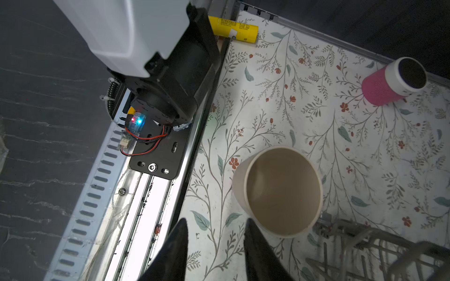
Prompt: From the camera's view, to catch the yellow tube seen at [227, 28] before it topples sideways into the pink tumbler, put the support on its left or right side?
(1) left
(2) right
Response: (2)

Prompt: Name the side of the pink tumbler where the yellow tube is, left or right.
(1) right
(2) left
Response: (2)

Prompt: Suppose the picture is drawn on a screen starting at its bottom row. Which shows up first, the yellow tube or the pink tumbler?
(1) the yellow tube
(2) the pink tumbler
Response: (2)

